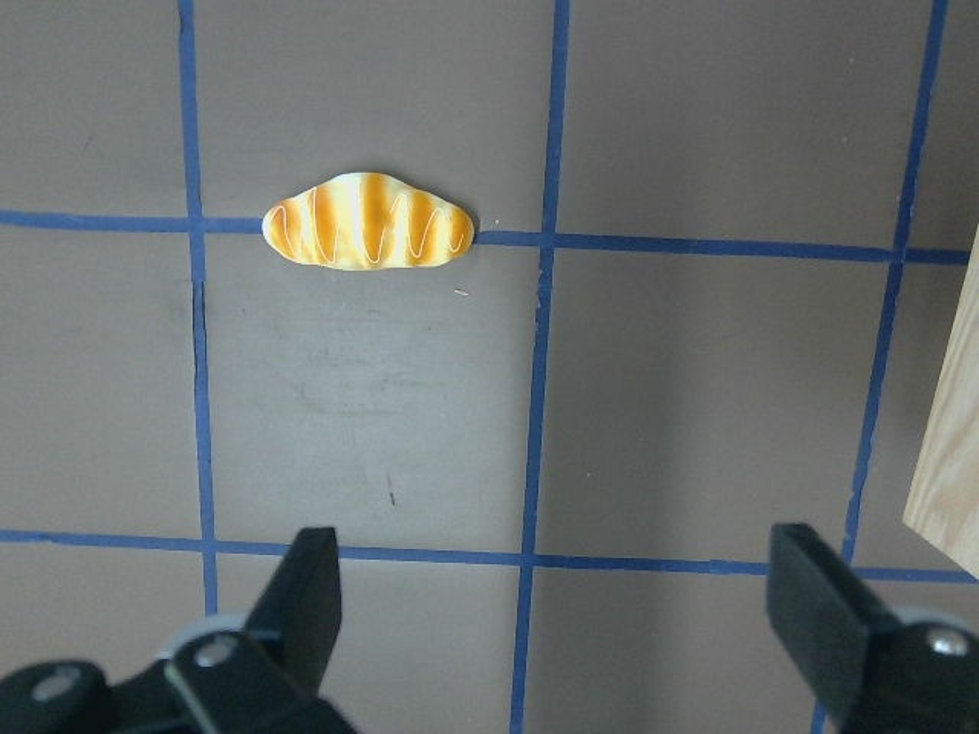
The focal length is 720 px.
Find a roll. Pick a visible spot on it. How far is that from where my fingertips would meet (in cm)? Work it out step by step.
Where the fingertips would meet: at (553, 538), depth ≈ 15.9 cm
Roll: at (366, 222), depth ≈ 46.1 cm
Ahead = object depth − fingertip depth = 46.1 − 15.9 = 30.2 cm
Right of the fingertips ≈ -9.9 cm
Down from the fingertips ≈ -13.0 cm
Straight-line distance = √(ahead² + right² + down²) = √(30.2² + (-9.9)² + (-13.0)²) = 34.3 cm
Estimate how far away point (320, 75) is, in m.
0.462
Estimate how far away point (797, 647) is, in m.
0.131
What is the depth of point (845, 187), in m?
0.476
